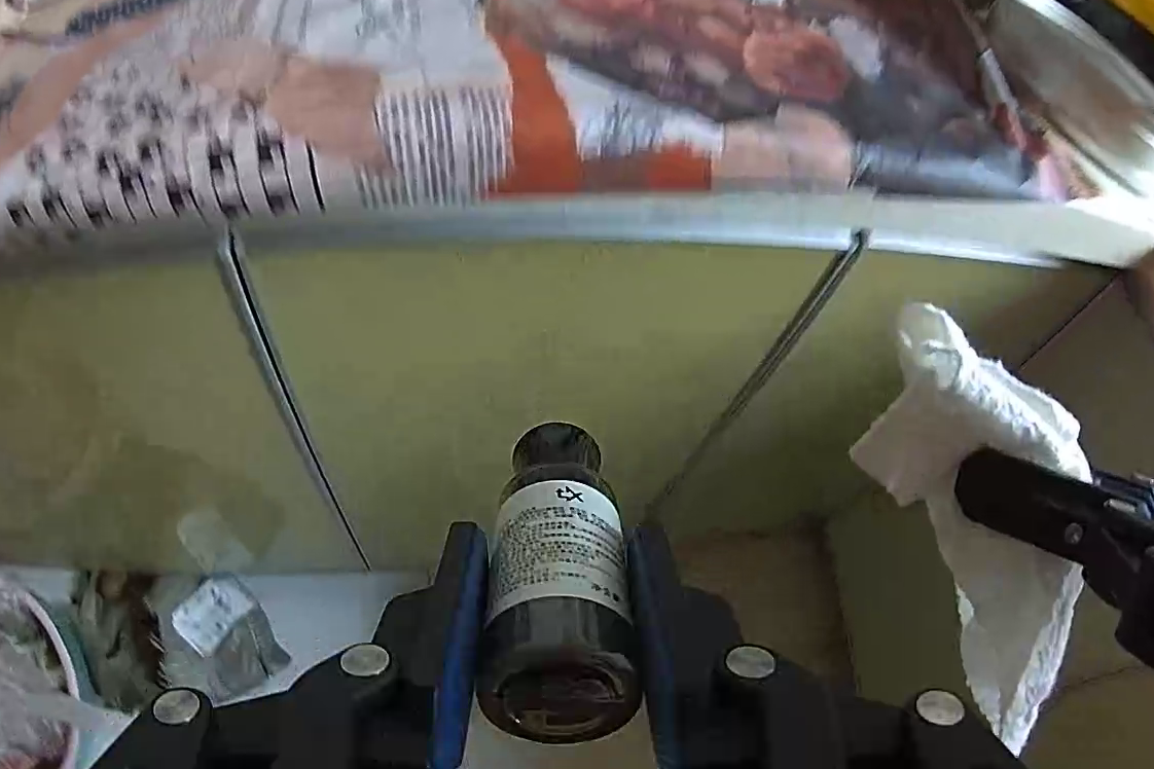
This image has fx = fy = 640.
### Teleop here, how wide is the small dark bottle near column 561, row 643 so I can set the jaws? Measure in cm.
The small dark bottle near column 561, row 643: about 2.3 cm.

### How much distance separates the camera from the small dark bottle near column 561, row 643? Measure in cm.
Approximately 8.7 cm.

